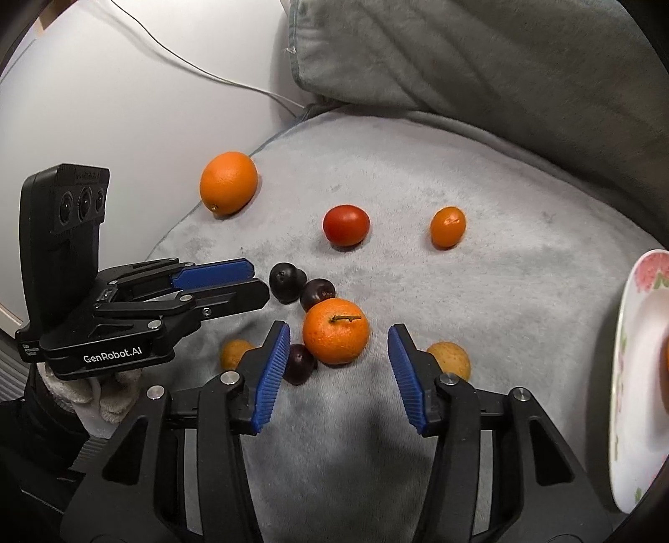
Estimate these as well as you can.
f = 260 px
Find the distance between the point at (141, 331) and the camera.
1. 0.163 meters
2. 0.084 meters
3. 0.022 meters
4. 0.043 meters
2
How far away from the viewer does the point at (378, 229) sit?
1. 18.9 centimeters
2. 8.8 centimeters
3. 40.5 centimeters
1
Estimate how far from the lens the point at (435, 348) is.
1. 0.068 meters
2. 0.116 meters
2
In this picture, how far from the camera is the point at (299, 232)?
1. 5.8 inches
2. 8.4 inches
2
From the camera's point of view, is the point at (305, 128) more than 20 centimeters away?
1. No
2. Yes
2
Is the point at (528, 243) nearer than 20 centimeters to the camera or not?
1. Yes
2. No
1
